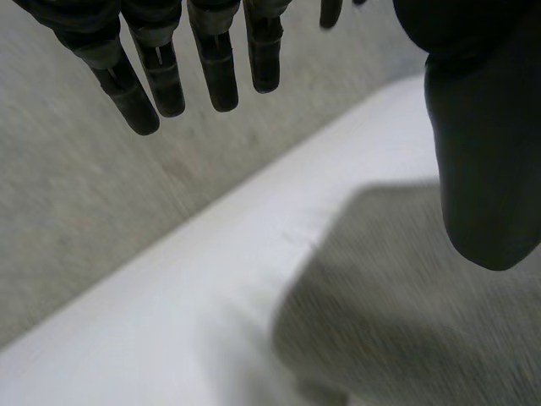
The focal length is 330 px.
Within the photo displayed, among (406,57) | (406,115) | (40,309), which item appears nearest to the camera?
(40,309)

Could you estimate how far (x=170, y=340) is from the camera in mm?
390

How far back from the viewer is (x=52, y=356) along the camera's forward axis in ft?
1.582

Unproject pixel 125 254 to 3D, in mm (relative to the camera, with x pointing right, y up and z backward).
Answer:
(-279, -93, -632)

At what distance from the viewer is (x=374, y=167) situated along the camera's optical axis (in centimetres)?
53.6

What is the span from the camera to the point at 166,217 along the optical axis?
2.174ft

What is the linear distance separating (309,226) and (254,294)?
0.435ft

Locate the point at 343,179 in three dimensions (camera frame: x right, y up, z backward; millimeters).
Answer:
(118, 43, -542)

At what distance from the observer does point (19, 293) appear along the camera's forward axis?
55.8 centimetres

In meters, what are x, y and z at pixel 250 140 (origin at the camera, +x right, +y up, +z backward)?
(-0.046, 0.143, -0.732)

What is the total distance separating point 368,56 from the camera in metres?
0.868

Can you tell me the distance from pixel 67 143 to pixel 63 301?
0.281m

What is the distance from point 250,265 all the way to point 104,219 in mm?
332

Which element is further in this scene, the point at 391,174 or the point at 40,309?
the point at 40,309

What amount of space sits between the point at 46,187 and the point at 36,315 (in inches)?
8.88

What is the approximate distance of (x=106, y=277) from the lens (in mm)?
618

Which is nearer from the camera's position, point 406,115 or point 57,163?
point 57,163

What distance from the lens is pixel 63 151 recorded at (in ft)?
1.857

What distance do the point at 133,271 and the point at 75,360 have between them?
0.575 feet

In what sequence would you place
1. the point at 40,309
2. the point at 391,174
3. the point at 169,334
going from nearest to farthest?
the point at 169,334
the point at 391,174
the point at 40,309

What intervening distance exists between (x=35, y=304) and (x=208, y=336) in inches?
15.73

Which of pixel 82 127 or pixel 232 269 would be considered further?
pixel 82 127

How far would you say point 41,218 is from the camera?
561 millimetres
